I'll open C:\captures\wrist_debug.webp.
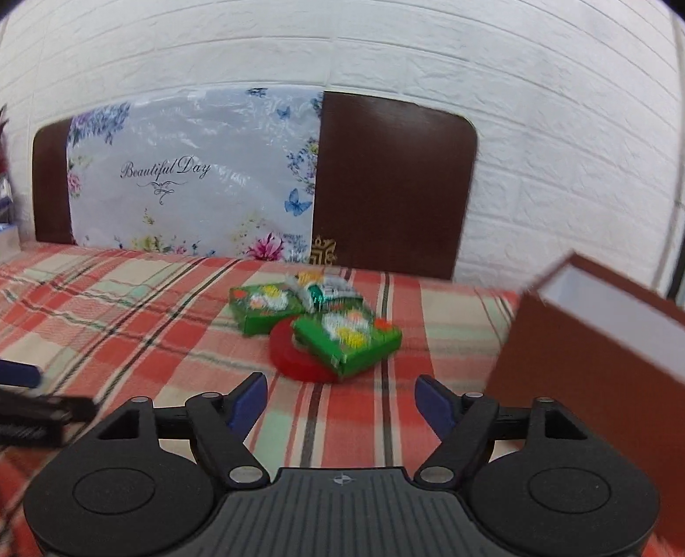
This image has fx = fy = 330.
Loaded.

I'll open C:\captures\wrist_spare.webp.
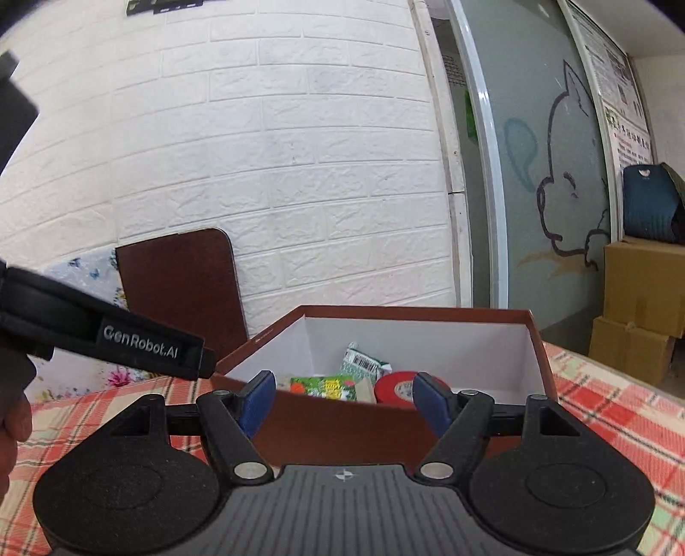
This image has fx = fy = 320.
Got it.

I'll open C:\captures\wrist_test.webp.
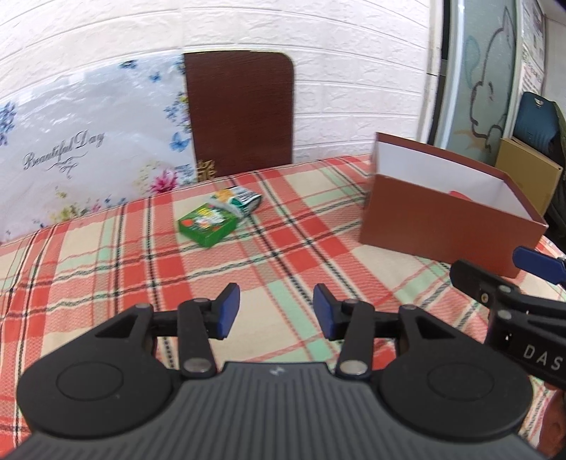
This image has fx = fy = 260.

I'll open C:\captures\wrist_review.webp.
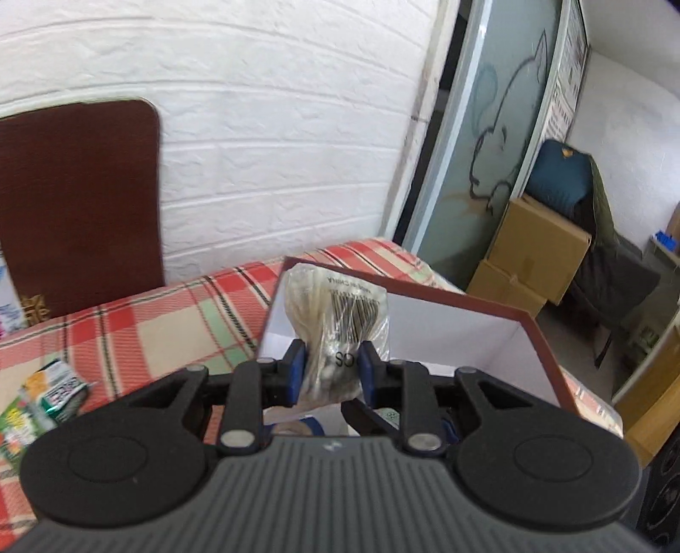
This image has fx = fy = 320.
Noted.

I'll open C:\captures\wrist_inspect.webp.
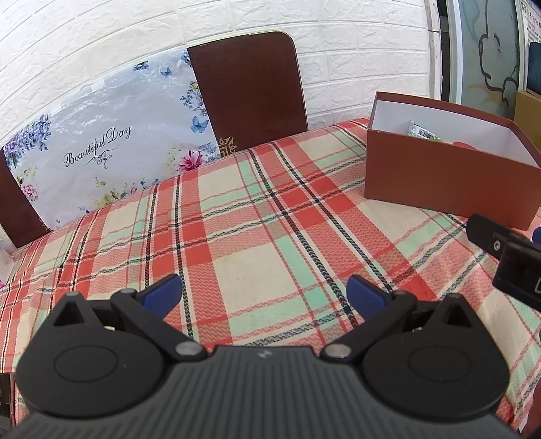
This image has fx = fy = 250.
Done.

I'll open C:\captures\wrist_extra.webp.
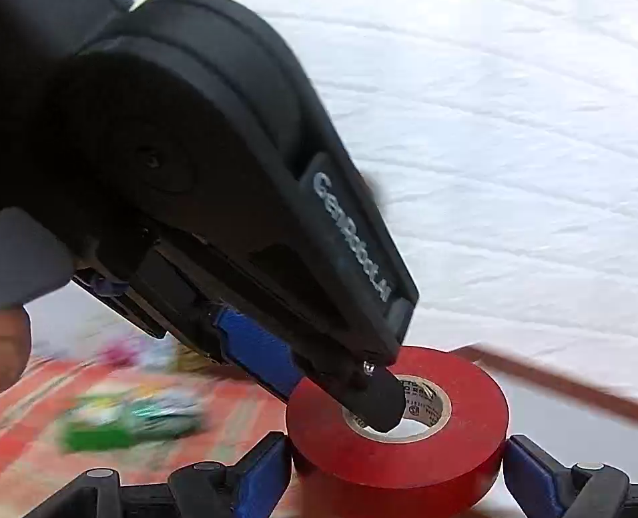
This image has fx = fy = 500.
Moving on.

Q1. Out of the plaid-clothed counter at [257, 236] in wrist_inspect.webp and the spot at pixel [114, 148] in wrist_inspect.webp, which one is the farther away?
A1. spot at pixel [114, 148] in wrist_inspect.webp

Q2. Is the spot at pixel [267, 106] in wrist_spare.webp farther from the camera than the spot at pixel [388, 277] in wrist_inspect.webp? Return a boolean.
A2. True

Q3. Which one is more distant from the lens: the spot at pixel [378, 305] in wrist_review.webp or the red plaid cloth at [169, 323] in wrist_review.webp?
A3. red plaid cloth at [169, 323] in wrist_review.webp

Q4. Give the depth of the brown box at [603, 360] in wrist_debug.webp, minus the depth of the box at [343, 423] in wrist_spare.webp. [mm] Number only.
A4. -83

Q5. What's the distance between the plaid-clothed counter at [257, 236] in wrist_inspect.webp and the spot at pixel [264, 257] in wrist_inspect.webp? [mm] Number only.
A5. 35

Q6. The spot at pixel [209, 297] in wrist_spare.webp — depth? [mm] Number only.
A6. 489

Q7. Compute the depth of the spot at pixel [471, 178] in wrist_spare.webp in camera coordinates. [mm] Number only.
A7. 654

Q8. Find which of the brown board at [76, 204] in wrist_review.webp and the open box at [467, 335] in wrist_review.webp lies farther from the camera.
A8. open box

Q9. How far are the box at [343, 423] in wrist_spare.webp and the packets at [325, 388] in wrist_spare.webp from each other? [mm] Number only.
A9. 72

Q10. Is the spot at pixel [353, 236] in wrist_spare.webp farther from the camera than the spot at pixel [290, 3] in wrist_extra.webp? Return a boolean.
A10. True

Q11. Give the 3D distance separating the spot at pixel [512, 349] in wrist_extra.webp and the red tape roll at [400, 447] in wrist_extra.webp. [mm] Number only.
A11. 455

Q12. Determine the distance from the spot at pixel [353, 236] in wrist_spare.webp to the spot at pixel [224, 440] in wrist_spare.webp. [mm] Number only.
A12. 545

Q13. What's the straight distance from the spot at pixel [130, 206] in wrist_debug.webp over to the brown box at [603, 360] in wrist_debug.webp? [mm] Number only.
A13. 572

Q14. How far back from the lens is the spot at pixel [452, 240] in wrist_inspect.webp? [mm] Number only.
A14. 229

